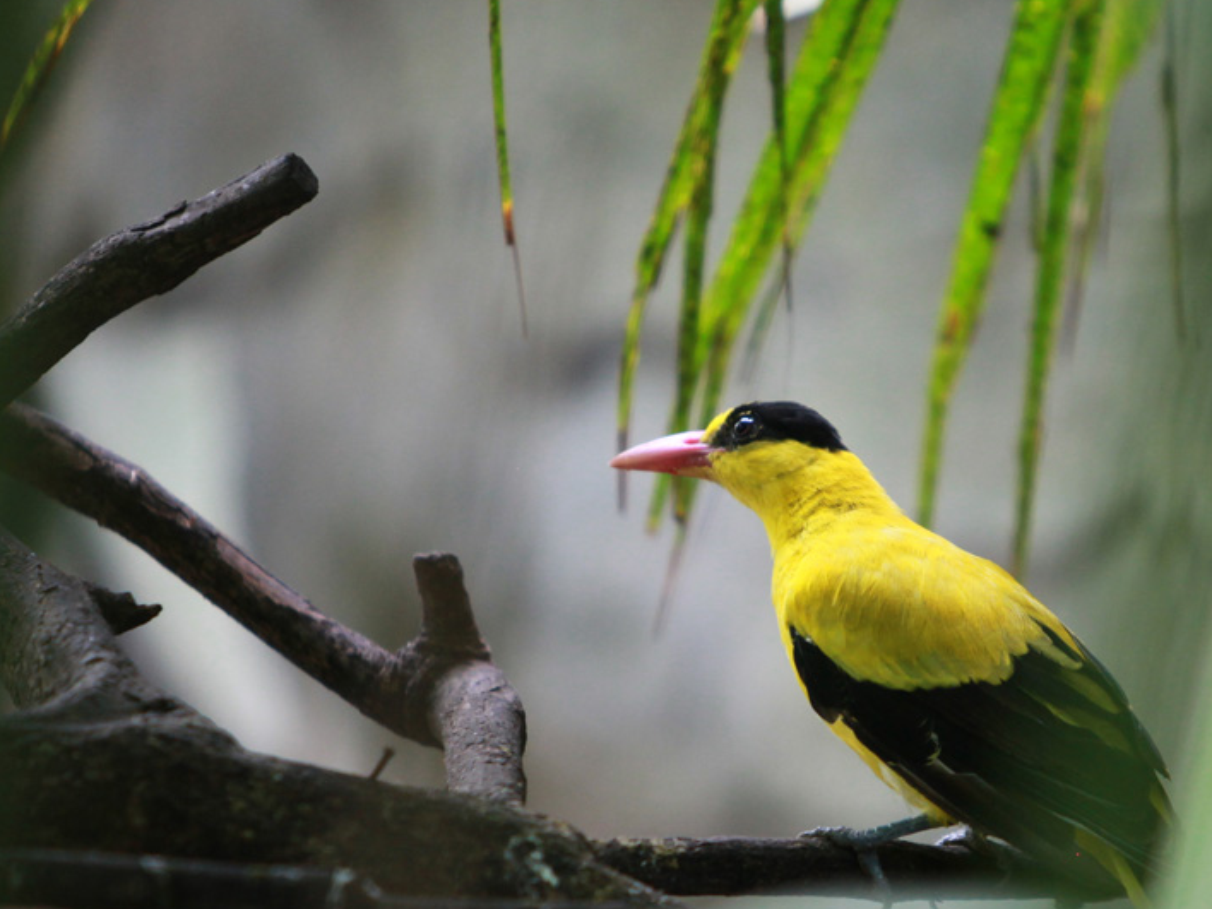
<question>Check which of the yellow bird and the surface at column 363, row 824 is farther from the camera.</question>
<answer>yellow bird</answer>
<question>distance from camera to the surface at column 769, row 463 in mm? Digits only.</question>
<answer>637</answer>
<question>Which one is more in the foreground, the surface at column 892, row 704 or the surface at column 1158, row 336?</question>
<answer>surface at column 1158, row 336</answer>
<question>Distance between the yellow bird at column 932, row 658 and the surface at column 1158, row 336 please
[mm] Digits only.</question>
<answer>373</answer>
